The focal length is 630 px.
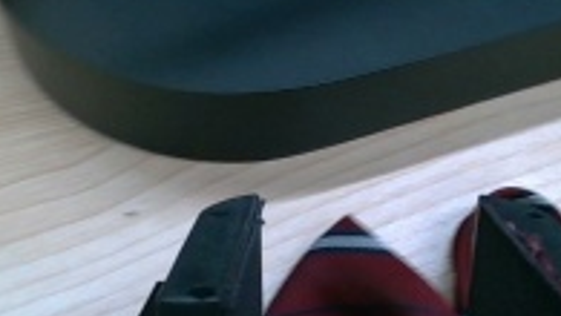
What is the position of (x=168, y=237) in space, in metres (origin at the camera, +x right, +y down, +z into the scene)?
(-0.030, 0.022, 0.169)

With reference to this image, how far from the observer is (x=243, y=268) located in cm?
8.5

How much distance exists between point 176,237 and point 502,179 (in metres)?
0.10

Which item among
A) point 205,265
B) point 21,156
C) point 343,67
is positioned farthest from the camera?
point 343,67

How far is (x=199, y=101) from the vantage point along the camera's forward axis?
0.16 metres

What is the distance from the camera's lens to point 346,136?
18.5 centimetres

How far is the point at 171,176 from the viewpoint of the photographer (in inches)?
7.09

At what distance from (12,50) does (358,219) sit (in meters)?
0.12

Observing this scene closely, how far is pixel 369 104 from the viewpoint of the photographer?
0.18m

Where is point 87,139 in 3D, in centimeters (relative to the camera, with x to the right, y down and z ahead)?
(-5.6, -0.5, 18.7)

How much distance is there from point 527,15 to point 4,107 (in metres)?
0.18

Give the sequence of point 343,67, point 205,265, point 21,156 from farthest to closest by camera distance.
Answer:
1. point 343,67
2. point 21,156
3. point 205,265

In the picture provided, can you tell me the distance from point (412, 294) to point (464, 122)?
2.93 inches

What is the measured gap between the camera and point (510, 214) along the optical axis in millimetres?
94

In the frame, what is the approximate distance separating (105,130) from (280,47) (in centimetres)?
6.3

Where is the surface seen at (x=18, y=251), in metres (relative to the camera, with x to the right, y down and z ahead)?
(-0.068, 0.025, 0.165)

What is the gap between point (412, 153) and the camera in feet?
0.61

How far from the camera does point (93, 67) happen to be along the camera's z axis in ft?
0.53

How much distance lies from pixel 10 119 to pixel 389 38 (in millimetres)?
123

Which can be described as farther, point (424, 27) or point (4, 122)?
point (424, 27)

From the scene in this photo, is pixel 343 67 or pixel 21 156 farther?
pixel 343 67

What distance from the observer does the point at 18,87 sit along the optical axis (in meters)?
0.20

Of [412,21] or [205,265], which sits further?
[412,21]
